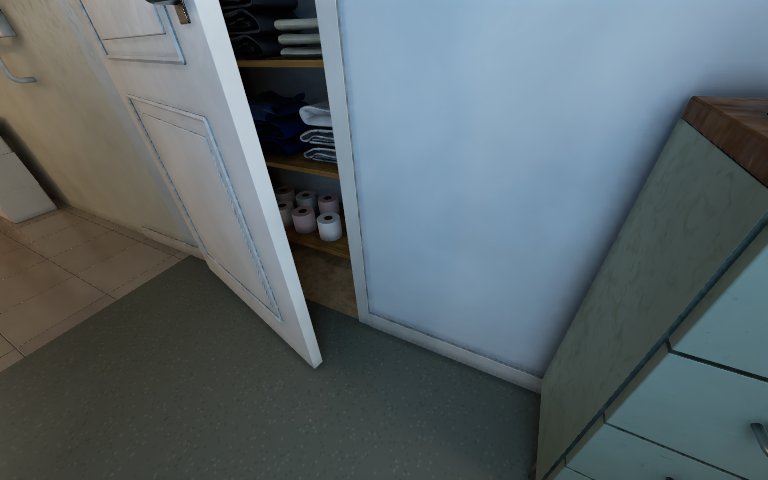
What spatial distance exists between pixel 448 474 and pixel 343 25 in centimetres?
105.0

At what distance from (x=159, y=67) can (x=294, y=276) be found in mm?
536

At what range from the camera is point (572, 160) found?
0.52 m

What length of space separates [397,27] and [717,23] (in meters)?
0.44

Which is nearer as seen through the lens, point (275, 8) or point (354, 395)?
point (354, 395)

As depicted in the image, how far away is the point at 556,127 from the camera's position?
50.2 centimetres

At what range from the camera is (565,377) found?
2.052ft

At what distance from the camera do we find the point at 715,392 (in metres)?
0.31

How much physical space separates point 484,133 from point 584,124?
0.526 ft

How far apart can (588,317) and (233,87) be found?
784mm

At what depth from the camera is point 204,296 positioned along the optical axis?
4.149 feet

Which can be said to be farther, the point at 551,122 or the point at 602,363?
the point at 551,122

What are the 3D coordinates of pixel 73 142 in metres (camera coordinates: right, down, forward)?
(-1.551, -0.487, 1.446)

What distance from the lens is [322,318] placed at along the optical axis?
3.743ft

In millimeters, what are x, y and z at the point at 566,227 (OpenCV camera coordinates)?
(369, -25, 585)

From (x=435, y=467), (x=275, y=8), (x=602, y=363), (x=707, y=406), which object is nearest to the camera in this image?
(x=707, y=406)

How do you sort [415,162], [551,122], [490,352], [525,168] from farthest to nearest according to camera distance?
1. [490,352]
2. [415,162]
3. [525,168]
4. [551,122]

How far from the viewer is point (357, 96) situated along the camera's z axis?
0.64 meters

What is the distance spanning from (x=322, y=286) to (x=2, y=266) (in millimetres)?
1715

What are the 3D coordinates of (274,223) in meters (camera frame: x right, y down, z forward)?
(-0.242, -0.036, 0.640)

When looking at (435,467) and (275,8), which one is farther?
(275,8)

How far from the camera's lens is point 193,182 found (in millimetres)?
847

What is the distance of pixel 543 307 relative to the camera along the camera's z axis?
714 millimetres
